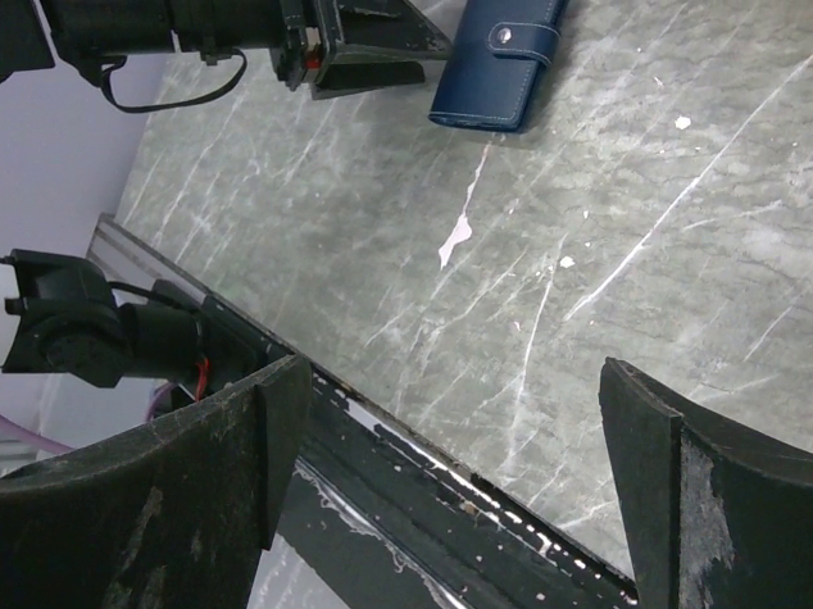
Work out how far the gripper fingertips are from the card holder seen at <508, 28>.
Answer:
27 centimeters.
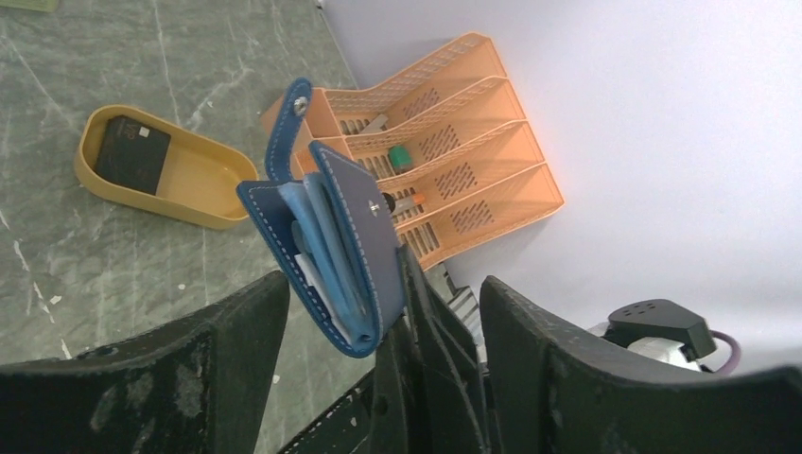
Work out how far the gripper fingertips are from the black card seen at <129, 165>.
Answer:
42 centimeters.
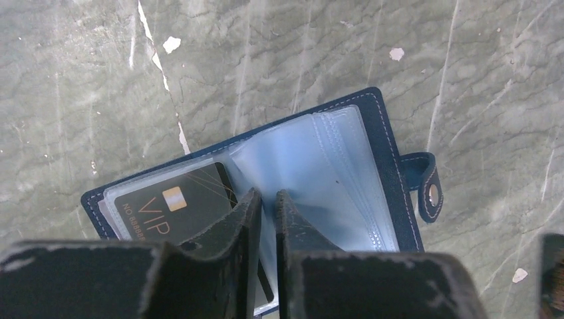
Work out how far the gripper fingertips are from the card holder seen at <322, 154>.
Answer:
3 centimeters.
